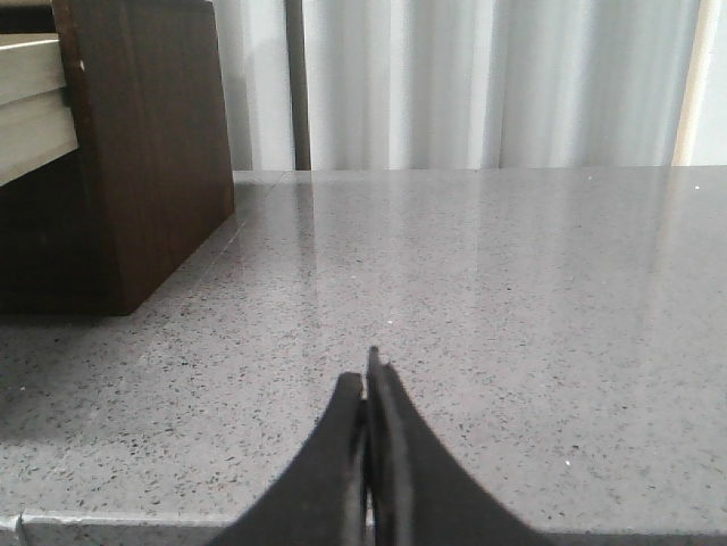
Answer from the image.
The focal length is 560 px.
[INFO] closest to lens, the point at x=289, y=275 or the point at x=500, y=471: The point at x=500, y=471
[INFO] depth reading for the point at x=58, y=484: 9.4 in
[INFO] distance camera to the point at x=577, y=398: 11.3 in
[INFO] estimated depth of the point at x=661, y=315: 14.6 in
